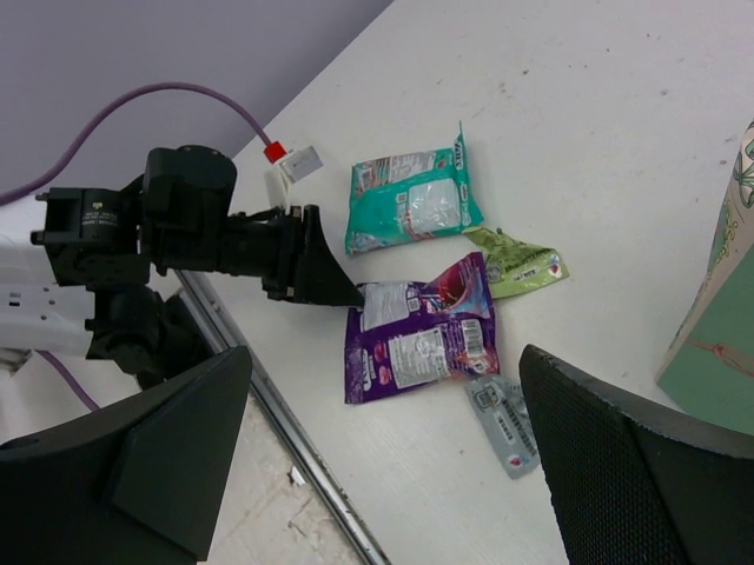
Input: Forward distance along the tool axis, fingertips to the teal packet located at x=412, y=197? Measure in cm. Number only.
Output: 34.2
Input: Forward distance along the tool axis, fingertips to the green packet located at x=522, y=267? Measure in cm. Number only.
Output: 23.9
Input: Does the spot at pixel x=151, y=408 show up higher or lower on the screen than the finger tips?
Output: Lower.
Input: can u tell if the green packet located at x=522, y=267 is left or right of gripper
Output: right
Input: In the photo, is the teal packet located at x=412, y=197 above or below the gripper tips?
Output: Above.
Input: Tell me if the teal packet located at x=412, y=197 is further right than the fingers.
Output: Yes.
